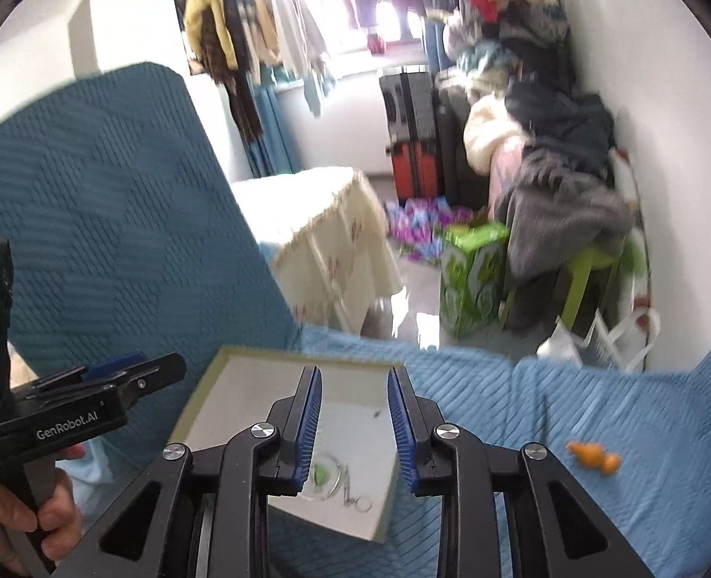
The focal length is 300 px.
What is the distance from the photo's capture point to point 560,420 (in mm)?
286

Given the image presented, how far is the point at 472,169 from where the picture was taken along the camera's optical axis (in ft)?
4.032

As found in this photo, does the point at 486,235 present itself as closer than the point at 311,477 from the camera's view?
No

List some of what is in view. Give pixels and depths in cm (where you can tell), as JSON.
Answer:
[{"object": "green stool", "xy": [588, 266], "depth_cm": 51.5}, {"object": "cloth-covered table", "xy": [334, 227], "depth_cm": 67.8}, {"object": "ring", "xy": [324, 476]}, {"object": "green carton", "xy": [473, 281], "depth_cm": 80.0}]

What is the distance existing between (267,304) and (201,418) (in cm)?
20.1

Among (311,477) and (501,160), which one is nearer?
(311,477)

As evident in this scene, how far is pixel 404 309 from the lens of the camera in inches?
43.78

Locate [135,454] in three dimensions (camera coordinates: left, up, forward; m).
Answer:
(0.256, -0.190, 0.232)

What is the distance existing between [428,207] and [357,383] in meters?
1.300

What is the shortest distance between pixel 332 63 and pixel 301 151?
103.2cm

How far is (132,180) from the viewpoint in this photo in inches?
9.63

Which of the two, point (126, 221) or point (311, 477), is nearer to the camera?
point (126, 221)

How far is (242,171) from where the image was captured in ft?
7.553

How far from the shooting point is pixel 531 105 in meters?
0.686

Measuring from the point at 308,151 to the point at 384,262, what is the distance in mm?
1842

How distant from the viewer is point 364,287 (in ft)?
2.890

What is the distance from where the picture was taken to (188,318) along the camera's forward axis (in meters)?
0.325

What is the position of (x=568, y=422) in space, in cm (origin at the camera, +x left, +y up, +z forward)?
(-27.7, -16.9, 28.0)
